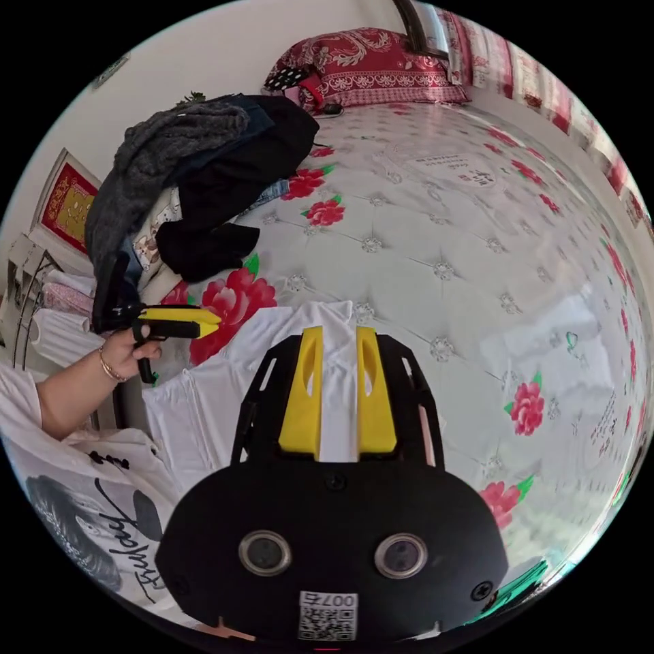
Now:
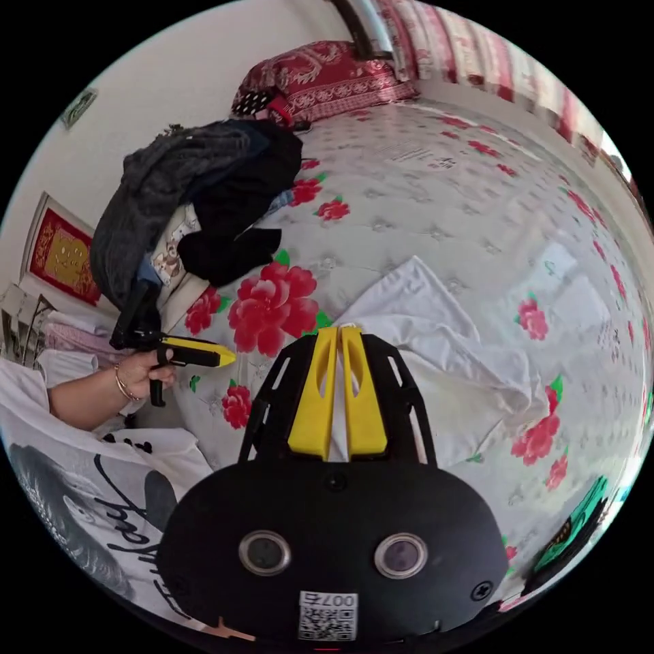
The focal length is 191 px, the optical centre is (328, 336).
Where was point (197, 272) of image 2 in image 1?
[170, 264]
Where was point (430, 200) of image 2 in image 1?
[449, 221]
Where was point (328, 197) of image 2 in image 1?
[326, 195]
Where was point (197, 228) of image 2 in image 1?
[179, 215]
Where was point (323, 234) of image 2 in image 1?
[304, 243]
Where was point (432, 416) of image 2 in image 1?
hidden
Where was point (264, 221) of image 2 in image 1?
[249, 215]
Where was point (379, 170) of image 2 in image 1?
[396, 171]
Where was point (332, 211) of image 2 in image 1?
[323, 214]
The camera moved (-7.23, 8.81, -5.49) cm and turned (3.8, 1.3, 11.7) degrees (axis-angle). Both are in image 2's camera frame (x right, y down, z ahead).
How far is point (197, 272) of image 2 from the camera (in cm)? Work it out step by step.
Match in image 1: (170, 264)
Lens distortion: too large to triangulate
Estimated depth ≈ 37.5 cm
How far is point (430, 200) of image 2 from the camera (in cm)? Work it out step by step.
Match in image 1: (449, 221)
Lens distortion: too large to triangulate
Estimated depth ≈ 34.5 cm
